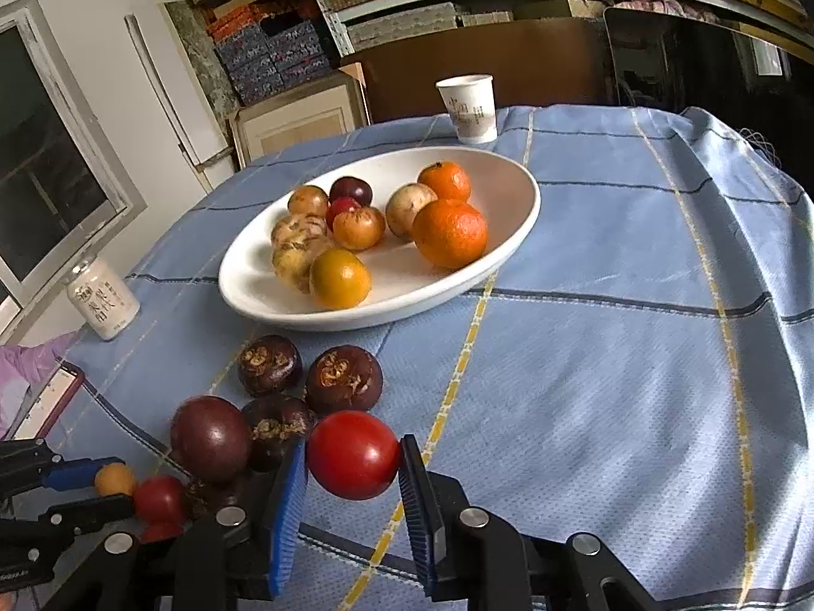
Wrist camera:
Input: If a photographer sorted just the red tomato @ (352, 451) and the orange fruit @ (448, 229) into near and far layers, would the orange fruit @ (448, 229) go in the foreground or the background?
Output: the background
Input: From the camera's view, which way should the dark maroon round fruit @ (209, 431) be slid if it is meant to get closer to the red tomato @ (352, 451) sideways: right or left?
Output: right
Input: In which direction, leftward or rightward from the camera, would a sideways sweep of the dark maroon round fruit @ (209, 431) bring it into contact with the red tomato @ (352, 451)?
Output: rightward
